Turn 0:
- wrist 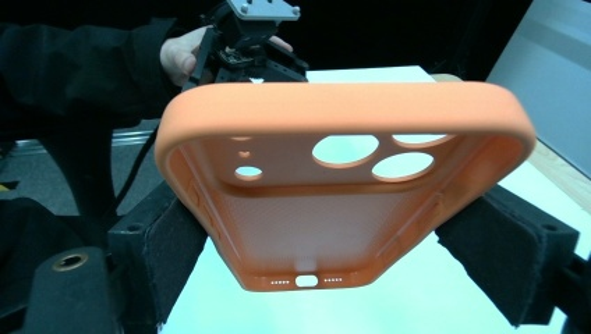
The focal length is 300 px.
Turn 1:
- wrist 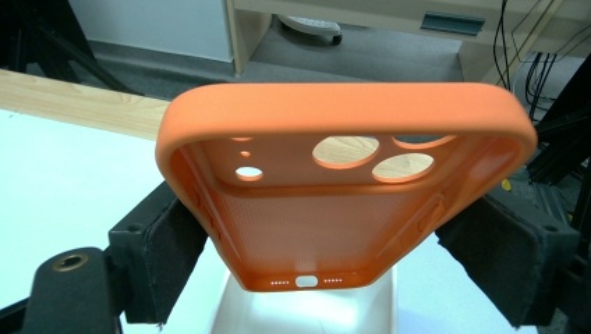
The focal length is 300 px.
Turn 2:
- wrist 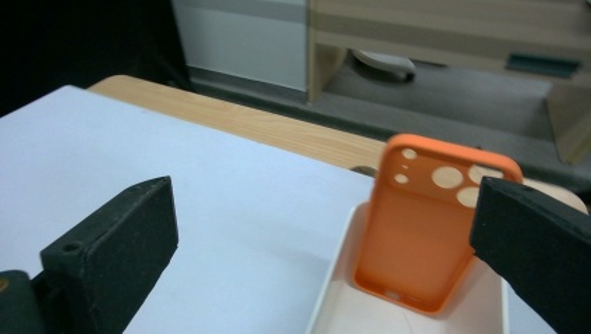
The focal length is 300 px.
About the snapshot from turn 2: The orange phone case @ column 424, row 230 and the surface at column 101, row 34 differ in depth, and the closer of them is the orange phone case @ column 424, row 230.
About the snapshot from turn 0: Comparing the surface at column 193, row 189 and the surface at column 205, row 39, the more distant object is the surface at column 205, row 39.
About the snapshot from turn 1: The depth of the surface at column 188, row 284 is 26 centimetres.
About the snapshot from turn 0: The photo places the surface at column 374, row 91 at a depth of 5 centimetres.
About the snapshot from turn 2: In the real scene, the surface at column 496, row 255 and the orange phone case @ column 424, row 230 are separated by 13 centimetres, point to point.
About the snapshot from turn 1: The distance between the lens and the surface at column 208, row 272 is 27 centimetres.
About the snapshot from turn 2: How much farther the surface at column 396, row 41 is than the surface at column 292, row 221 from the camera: 91 centimetres.
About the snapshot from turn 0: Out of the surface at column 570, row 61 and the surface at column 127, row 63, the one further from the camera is the surface at column 570, row 61.
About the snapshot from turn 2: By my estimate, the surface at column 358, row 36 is 129 centimetres from the camera.
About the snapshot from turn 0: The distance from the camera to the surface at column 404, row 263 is 31 centimetres.
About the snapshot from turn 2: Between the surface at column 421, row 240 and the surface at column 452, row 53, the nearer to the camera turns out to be the surface at column 421, row 240.
